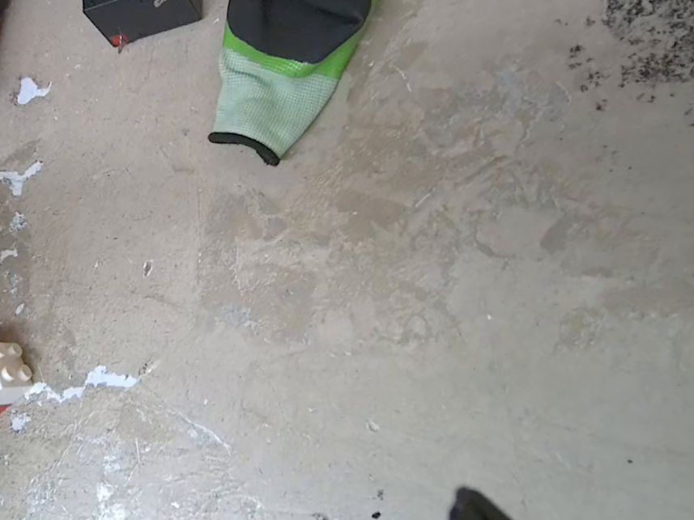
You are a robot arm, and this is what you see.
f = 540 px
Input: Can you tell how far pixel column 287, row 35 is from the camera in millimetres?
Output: 321
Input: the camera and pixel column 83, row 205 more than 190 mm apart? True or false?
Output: True.
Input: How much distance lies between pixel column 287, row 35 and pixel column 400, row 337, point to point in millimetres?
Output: 171
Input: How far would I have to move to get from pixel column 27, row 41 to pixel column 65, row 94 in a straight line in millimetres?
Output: 62
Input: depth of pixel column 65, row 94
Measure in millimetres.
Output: 355
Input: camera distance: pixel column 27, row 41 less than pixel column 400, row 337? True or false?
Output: False.
